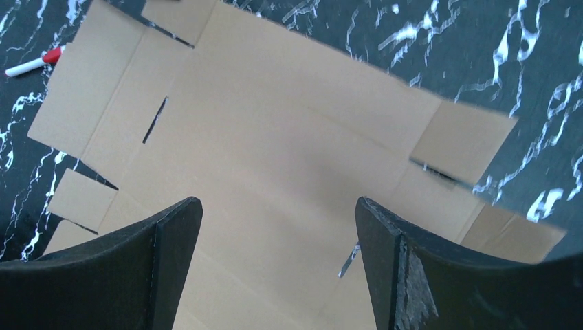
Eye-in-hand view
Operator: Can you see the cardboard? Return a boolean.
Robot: True
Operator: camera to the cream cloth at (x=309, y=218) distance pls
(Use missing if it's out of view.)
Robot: missing
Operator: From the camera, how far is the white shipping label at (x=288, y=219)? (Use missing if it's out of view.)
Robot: missing
